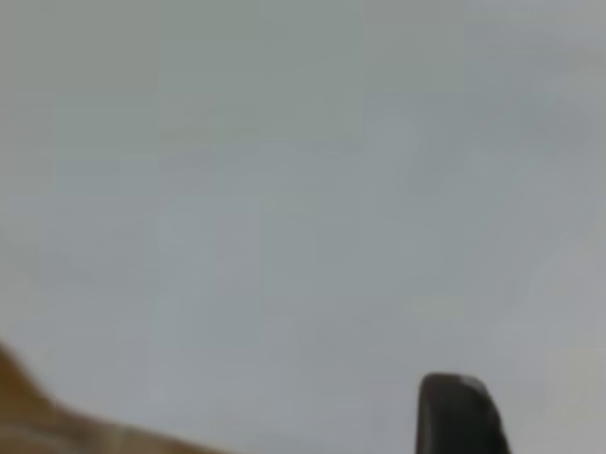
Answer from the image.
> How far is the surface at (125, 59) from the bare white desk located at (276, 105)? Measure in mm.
79
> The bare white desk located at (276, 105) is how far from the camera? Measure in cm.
47.2
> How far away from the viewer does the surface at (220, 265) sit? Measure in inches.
17.9
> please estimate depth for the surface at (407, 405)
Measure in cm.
44.6
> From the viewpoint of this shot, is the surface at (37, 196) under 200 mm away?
no
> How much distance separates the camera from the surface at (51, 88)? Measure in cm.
46.7
